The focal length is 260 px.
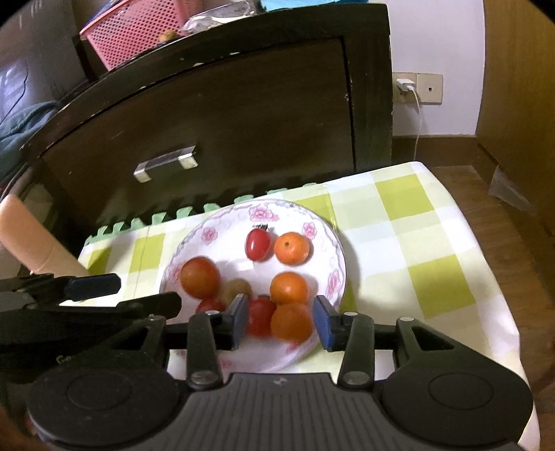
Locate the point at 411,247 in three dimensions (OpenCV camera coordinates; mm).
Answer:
(131, 7, 234)

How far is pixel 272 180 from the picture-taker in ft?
1.058

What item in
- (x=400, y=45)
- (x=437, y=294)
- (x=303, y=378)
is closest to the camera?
(x=303, y=378)

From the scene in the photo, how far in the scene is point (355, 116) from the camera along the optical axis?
0.248m

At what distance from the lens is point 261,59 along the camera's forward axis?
20.4cm

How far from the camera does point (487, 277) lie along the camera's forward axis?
188 millimetres

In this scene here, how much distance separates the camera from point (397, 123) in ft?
2.032

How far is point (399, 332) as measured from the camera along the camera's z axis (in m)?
0.079

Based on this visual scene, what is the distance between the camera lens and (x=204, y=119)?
256 mm

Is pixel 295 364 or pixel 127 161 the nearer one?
pixel 295 364

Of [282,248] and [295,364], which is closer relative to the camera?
[295,364]

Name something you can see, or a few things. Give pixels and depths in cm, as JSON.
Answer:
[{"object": "metal handle", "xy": [165, 163], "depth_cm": 28.0}, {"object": "red tomato", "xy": [258, 316], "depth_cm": 20.4}, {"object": "small plum tomato", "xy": [258, 244], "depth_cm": 25.7}, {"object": "floral plate", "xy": [326, 239], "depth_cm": 23.4}, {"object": "dark cabinet", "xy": [242, 131], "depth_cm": 26.9}]

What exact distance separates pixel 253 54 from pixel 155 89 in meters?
0.111

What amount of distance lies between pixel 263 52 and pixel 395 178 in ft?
0.669

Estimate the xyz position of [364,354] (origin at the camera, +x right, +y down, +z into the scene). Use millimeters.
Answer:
(25, 33, 68)

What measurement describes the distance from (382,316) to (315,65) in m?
0.242

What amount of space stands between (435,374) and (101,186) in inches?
16.89

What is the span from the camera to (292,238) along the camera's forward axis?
0.239 m
